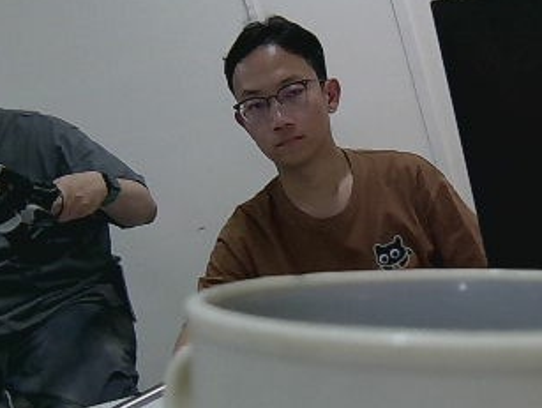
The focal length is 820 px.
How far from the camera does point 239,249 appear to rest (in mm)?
1554

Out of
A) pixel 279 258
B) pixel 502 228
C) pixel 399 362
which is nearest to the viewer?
pixel 399 362

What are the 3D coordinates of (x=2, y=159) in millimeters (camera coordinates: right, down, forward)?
(-573, -91, 1880)

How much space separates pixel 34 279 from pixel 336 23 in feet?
3.885

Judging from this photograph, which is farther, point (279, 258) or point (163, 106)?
point (163, 106)

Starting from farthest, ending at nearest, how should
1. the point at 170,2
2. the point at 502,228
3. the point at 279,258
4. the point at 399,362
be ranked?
the point at 170,2
the point at 279,258
the point at 502,228
the point at 399,362

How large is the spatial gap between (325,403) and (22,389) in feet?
5.728

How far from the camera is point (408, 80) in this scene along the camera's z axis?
2465mm

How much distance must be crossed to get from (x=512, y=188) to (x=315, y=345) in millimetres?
595

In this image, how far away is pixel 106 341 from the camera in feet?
5.830

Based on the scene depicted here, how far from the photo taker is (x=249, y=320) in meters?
0.099

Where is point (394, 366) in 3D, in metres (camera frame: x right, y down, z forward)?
(0.013, 0.017, 0.085)

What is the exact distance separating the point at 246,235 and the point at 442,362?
148.1 cm

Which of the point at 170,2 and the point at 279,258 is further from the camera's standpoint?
the point at 170,2

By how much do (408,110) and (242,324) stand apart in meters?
2.436

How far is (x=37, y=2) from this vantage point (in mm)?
2619

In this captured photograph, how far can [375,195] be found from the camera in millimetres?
1533

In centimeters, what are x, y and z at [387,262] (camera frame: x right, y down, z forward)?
(21.7, 10.9, 151.6)

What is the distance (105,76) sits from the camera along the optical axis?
261.8 centimetres

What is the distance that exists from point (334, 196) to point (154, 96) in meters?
1.200

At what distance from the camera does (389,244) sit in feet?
4.974

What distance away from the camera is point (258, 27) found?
1517 mm
